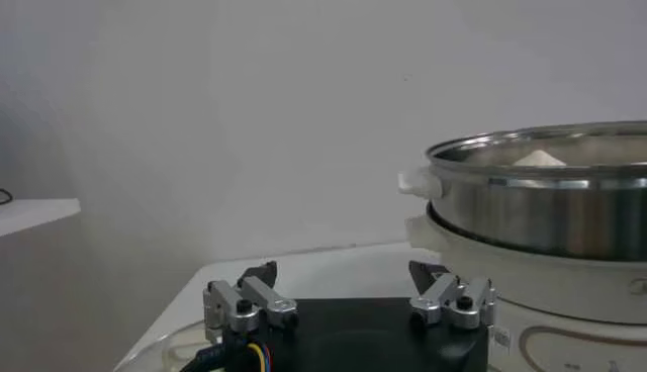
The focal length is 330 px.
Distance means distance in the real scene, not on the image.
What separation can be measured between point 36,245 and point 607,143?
103.3 centimetres

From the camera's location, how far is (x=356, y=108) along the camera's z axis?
63.8 centimetres

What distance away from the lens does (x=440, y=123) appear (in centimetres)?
64.3

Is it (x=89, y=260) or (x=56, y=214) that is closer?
(x=56, y=214)

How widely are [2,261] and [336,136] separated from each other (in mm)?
771

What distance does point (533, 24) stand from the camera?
599 millimetres

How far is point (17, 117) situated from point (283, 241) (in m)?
0.575

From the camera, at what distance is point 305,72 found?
2.043 feet

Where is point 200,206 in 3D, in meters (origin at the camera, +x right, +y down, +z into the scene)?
(-0.261, 0.036, 0.687)

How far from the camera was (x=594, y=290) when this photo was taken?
24.6 cm

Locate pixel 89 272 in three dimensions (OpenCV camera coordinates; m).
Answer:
(-0.523, 0.184, 0.725)

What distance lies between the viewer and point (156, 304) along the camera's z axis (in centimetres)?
74.4

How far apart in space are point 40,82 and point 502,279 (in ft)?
2.721

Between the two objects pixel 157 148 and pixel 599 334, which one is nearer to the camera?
pixel 599 334

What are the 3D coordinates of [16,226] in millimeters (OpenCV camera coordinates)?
(-359, 44, 380)

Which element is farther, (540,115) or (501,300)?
(540,115)

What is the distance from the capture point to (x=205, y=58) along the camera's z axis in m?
0.618

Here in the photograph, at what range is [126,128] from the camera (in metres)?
0.650

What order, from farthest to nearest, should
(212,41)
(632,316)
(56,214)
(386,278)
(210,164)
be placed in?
(210,164)
(212,41)
(386,278)
(56,214)
(632,316)

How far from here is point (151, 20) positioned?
0.602m

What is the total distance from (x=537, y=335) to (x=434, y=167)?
0.170 m

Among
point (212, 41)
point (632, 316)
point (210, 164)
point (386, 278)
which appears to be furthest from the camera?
point (210, 164)

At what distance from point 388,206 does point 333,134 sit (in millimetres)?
185
